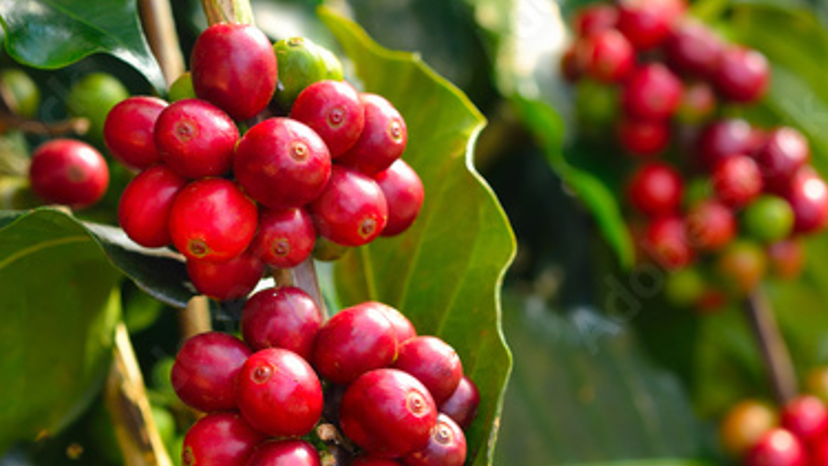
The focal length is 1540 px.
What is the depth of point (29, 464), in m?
0.336
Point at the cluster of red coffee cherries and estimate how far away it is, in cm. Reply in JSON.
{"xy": [263, 166], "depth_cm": 24.2}
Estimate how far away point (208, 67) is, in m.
0.251
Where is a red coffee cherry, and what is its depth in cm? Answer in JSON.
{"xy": [235, 69], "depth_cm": 24.9}
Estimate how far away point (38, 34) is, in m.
0.262
